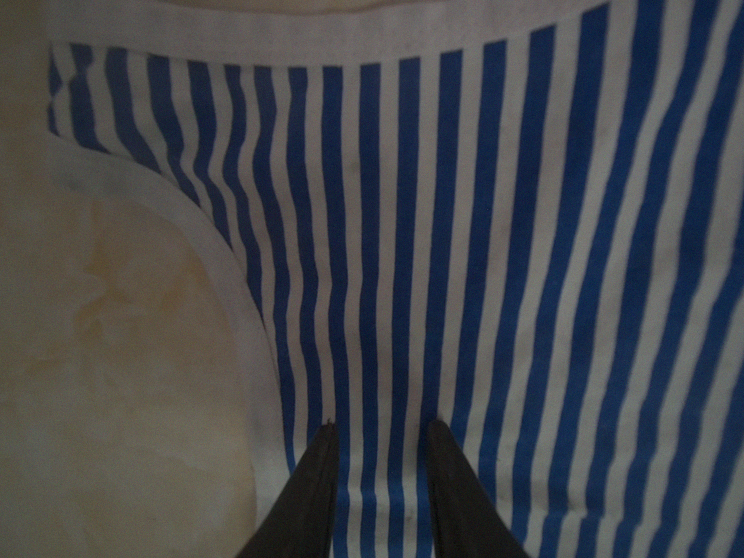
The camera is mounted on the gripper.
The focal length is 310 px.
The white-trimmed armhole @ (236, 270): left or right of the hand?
left
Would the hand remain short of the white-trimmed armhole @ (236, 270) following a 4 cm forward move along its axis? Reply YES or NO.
NO
